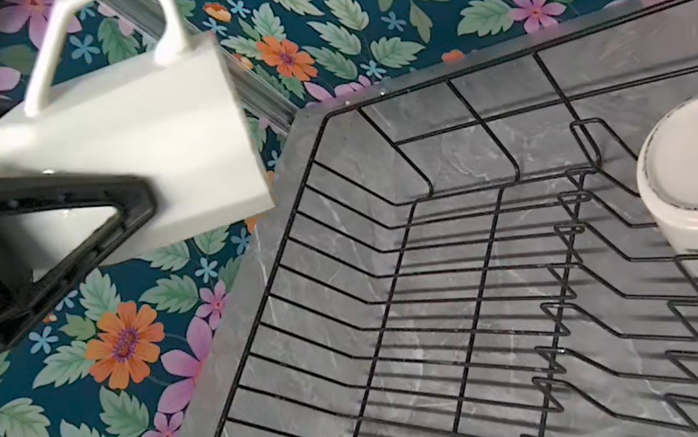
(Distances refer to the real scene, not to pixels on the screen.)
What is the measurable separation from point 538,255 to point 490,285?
50 millimetres

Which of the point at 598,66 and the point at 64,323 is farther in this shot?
the point at 64,323

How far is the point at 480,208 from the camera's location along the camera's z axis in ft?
1.85

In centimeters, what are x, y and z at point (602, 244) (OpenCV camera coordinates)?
(19.9, 1.9, 44.7)

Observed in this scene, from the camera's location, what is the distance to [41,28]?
2.593 feet

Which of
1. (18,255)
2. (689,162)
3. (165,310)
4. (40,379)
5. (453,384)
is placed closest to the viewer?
(18,255)

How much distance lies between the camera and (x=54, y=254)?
269mm

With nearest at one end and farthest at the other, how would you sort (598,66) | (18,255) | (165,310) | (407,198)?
(18,255) < (598,66) < (407,198) < (165,310)

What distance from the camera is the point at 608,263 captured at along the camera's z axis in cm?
43.5

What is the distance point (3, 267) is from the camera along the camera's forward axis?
0.26 meters

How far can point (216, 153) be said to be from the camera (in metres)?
0.27

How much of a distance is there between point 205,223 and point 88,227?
4.8cm

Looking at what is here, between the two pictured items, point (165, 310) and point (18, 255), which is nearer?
point (18, 255)

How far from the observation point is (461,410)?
478 millimetres

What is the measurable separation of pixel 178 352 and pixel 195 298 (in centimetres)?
7.2

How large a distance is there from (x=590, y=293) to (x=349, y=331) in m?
0.27

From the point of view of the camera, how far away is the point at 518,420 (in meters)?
0.44

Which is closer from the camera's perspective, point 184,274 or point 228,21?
point 228,21

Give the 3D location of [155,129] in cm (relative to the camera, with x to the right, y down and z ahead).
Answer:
(-7.9, -3.5, 26.8)

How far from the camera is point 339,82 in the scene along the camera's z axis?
2.795ft

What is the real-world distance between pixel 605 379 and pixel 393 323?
22.9 centimetres

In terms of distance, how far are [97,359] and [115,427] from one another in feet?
0.28

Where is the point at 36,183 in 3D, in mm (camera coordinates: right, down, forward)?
(-120, -12, 255)
